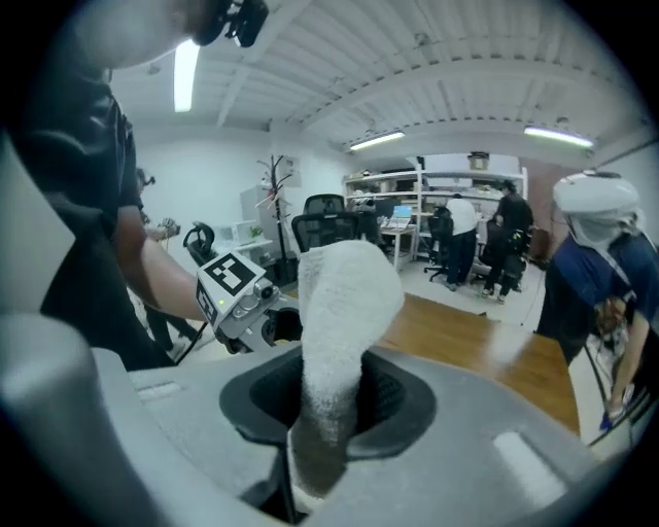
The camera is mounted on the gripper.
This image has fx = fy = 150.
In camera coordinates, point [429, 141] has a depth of 2.552 m.
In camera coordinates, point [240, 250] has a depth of 1.530 m.
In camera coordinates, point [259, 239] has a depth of 1.690 m.
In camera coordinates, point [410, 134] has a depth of 2.473 m.
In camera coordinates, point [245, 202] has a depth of 2.097 m.
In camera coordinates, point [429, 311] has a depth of 0.468 m.
